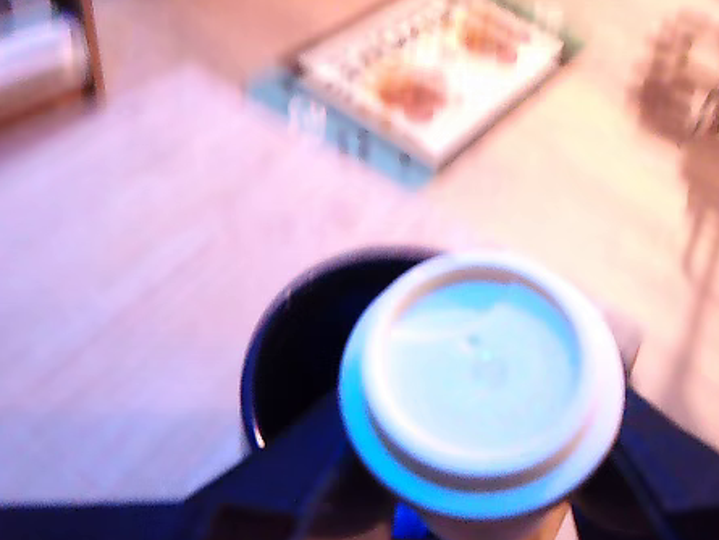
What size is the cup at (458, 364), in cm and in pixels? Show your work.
True size ≈ 3.4 cm
Opposite edges: (385, 290), (579, 485)
Size in the image = sqrt((579 - 385)^2 + (485 - 290)^2) = 275 px
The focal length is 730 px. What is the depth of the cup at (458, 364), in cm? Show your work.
Distance from the camera = focal length * true size / size in the image = 730 * 3.4 / 275 = 9.0 cm
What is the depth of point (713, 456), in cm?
8.5
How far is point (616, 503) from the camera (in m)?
0.086
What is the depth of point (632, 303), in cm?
130.0
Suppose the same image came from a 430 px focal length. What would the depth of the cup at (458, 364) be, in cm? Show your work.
Distance from the camera = focal length * true size / size in the image = 430 * 3.4 / 275 = 5.3 cm
